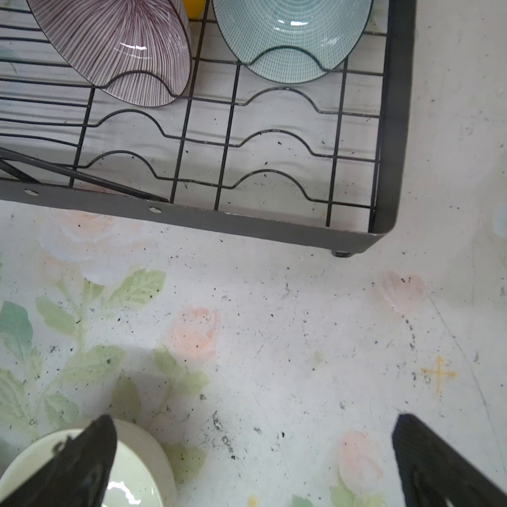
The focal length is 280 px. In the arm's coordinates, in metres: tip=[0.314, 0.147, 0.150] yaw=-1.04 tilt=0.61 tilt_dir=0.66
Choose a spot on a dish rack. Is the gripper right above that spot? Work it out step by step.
Dish rack: at (259, 159)
Going straight down, the gripper lands at: (269, 359)
Error right in the picture: about -0.006 m
Error up in the picture: about 0.161 m
Picture right, in the arm's axes = (cos(yaw), sin(yaw)) = (cos(-1.04), sin(-1.04)) = (0.506, -0.862)
Picture up, in the arm's axes = (-sin(yaw), cos(yaw)) = (0.862, 0.506)
Move = error right * picture right + error up * picture up = -0.006 * (0.506, -0.862) + 0.161 * (0.862, 0.506) = (0.136, 0.087) m
Goal = tip + move = (0.314, 0.147) + (0.136, 0.087) = (0.450, 0.234) m
Length of the move = sqrt(0.136^2 + 0.087^2) = 0.161 m
Lined up (within 0.02 m)? 0.161 >= 0.02, so no
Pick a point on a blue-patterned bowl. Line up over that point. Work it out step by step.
Blue-patterned bowl: at (290, 39)
Going straight down, the gripper lands at: (269, 359)
Error right in the picture: about 0.023 m
Error up in the picture: about 0.249 m
Picture right, in the arm's axes = (cos(yaw), sin(yaw)) = (cos(-1.04), sin(-1.04)) = (0.506, -0.862)
Picture up, in the arm's axes = (-sin(yaw), cos(yaw)) = (0.862, 0.506)
Move = error right * picture right + error up * picture up = 0.023 * (0.506, -0.862) + 0.249 * (0.862, 0.506) = (0.226, 0.106) m
Goal = tip + move = (0.314, 0.147) + (0.226, 0.106) = (0.540, 0.253) m
Length of the move = sqrt(0.226^2 + 0.106^2) = 0.250 m
Lined up before the move (within 0.02 m)? 0.250 >= 0.02, so no
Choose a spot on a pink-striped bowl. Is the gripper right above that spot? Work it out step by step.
Pink-striped bowl: at (124, 41)
Going straight down, the gripper lands at: (269, 359)
Error right in the picture: about -0.119 m
Error up in the picture: about 0.252 m
Picture right, in the arm's axes = (cos(yaw), sin(yaw)) = (cos(-1.04), sin(-1.04)) = (0.506, -0.862)
Picture up, in the arm's axes = (-sin(yaw), cos(yaw)) = (0.862, 0.506)
Move = error right * picture right + error up * picture up = -0.119 * (0.506, -0.862) + 0.252 * (0.862, 0.506) = (0.157, 0.230) m
Goal = tip + move = (0.314, 0.147) + (0.157, 0.230) = (0.471, 0.377) m
Length of the move = sqrt(0.157^2 + 0.230^2) = 0.278 m
Lined up (within 0.02 m)? 0.278 >= 0.02, so no
